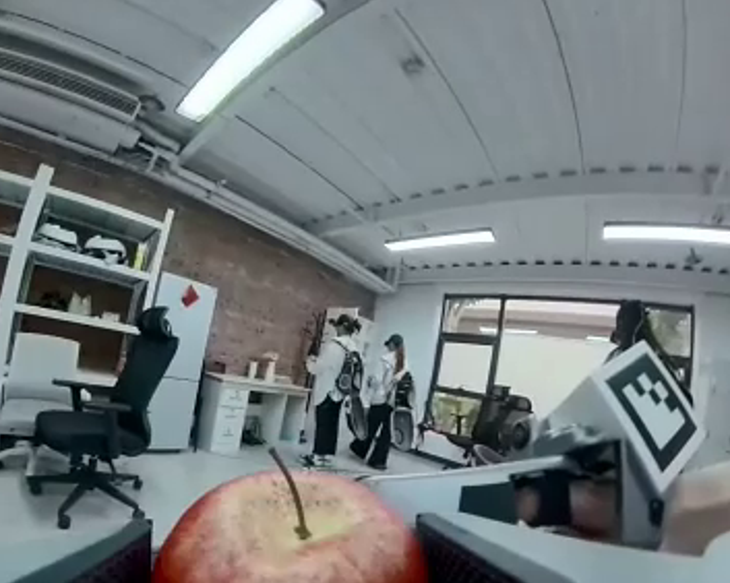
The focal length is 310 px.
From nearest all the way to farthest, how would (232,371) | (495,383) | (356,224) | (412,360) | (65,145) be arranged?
(65,145)
(232,371)
(356,224)
(495,383)
(412,360)

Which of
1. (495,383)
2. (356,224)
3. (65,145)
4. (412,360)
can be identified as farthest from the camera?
(412,360)

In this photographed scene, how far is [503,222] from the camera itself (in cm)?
357.1

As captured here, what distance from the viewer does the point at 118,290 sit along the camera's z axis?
2250 mm

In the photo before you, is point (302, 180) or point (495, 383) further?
point (495, 383)

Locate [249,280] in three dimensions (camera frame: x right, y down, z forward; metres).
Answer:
(-1.328, -0.168, 3.513)

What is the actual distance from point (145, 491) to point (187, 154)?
9.190 feet

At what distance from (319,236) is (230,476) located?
3.087 meters

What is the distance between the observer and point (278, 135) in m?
2.639

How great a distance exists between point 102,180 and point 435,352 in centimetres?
485.4

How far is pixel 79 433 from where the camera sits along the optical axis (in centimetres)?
90.6

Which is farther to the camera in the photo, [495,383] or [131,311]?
[495,383]

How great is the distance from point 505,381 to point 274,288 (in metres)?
3.510

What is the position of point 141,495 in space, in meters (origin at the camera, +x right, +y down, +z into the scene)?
(-1.277, 1.159, 1.249)

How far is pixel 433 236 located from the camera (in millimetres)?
3393

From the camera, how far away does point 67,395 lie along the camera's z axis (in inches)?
54.97

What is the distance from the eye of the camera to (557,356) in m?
4.188

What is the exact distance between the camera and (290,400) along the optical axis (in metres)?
3.514

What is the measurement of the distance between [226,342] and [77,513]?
7.918 ft

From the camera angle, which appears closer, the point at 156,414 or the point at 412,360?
the point at 156,414

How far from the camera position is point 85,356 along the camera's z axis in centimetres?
191.2

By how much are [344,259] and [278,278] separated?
908 mm

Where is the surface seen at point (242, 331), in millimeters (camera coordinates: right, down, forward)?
(-1390, 432, 3388)
